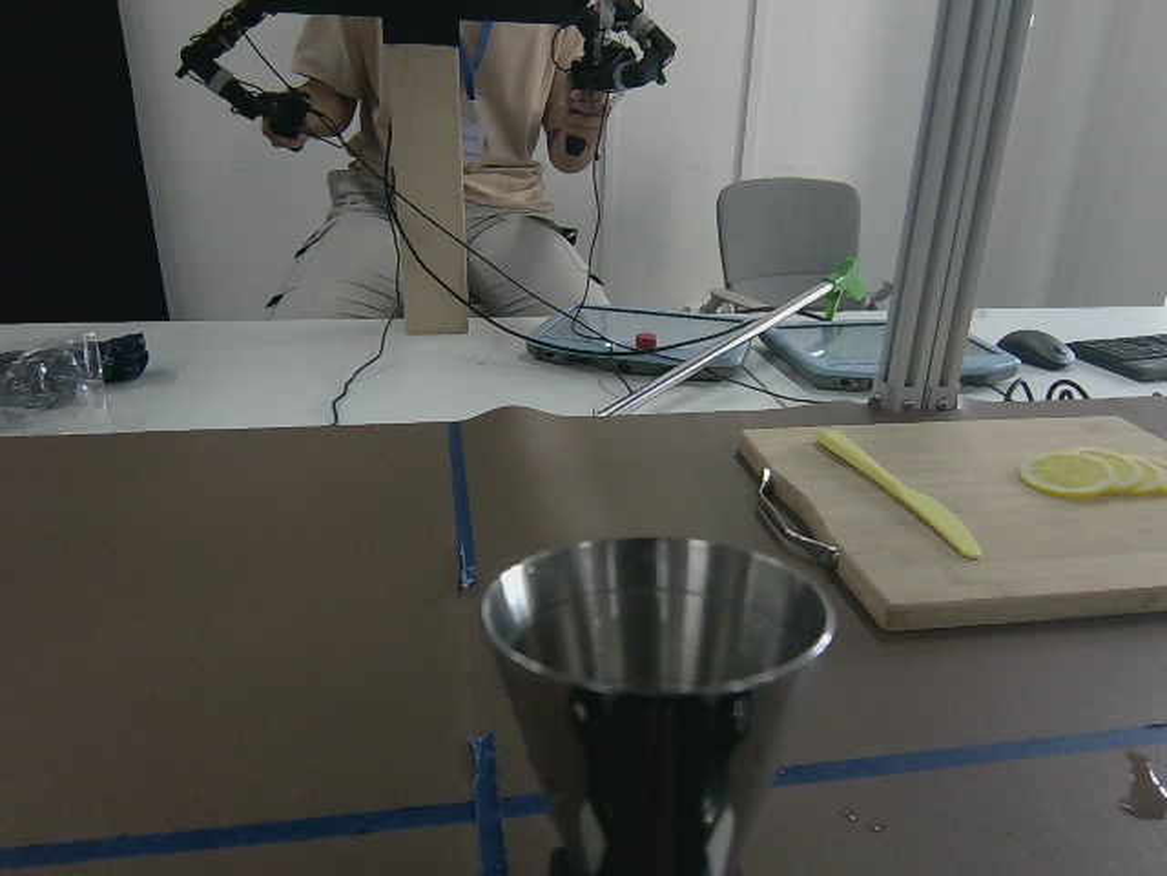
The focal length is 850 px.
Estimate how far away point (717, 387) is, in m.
1.088
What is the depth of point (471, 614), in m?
0.448
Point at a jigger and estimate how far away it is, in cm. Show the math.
Pixel: (675, 710)
Edge pixels: (513, 707), (794, 707)
Span in pixels = 794 − 513 = 281 px
Actual span ≈ 6.5 cm
Depth = focal length × actual span ÷ span in pixels = 850 × 6.5 ÷ 281 = 19.7 cm
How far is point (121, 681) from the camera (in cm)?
39.0
